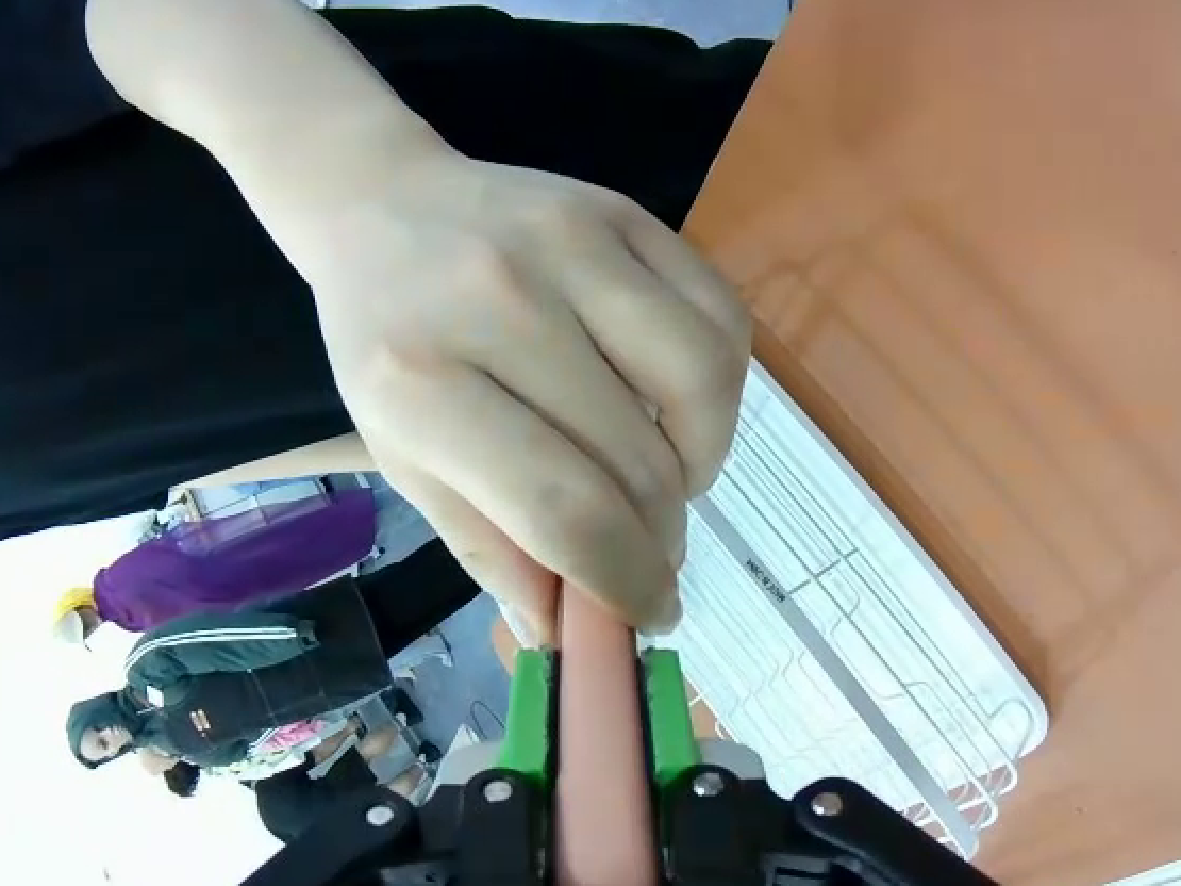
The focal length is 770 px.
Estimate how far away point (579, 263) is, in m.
0.182
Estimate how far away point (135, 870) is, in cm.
402.0
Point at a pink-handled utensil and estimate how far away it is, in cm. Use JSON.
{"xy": [601, 835], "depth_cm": 10.3}
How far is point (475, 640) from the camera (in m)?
3.668
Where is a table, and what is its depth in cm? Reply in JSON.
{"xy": [1011, 282], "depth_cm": 38.6}
